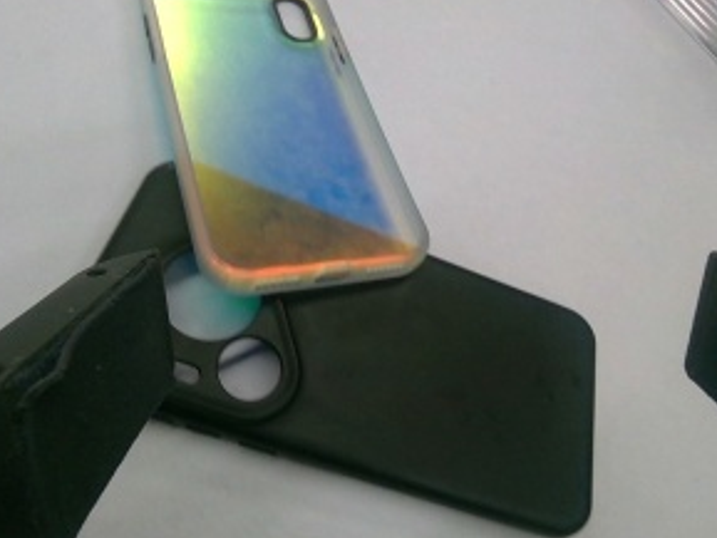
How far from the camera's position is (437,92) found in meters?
0.24

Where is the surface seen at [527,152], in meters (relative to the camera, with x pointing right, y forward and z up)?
(0.076, 0.239, 0.052)

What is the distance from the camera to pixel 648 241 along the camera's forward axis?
0.24 meters

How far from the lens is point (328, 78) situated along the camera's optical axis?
0.22 meters

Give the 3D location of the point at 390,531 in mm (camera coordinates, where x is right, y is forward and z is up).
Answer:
(9, 155, -76)

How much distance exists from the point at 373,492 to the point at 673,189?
0.21 metres

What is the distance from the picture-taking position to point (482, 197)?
0.722ft

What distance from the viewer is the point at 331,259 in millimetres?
173

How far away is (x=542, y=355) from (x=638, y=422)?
5.1cm

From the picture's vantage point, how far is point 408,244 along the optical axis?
0.607 ft

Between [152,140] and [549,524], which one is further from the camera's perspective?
[152,140]

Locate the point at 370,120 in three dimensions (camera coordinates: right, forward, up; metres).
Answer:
(0.005, 0.214, 0.059)

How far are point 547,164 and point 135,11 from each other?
182mm

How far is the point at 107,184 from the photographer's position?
175mm

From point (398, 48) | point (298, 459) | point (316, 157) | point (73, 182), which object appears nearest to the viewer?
point (298, 459)

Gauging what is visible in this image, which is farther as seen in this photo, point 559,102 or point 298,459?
point 559,102

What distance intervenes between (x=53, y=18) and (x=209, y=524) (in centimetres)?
18.2

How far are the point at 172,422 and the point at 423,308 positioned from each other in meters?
0.08

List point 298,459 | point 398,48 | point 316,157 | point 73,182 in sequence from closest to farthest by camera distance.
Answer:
1. point 298,459
2. point 73,182
3. point 316,157
4. point 398,48

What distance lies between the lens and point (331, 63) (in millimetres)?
225

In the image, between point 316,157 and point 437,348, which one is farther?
point 316,157

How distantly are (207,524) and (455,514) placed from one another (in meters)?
0.07

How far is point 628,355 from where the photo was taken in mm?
207
